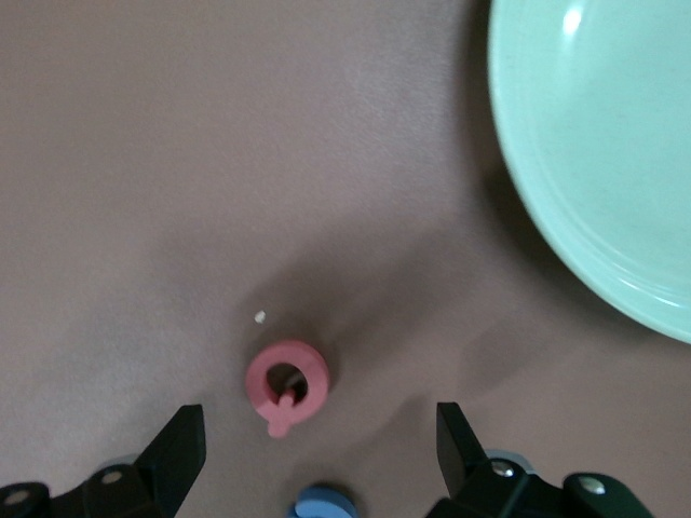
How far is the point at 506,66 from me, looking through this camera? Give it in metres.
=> The point at 506,66 sits 0.131 meters from the camera.
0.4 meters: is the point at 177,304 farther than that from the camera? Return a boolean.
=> false
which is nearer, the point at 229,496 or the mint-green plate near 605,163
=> For the point at 229,496 versus the mint-green plate near 605,163, closer to the camera is the mint-green plate near 605,163.
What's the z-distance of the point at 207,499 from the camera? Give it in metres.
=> The z-distance from the camera to the point at 207,499 is 0.182 meters.
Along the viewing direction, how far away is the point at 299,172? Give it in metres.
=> From where the picture was taken, the point at 299,172 is about 0.161 meters away.
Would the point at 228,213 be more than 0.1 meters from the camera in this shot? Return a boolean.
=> true
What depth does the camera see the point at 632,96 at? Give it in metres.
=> The image puts the point at 632,96 at a depth of 0.150 meters.
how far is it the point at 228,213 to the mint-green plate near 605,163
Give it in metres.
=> The Euclidean distance from the point at 228,213 to the mint-green plate near 605,163 measures 0.143 meters.
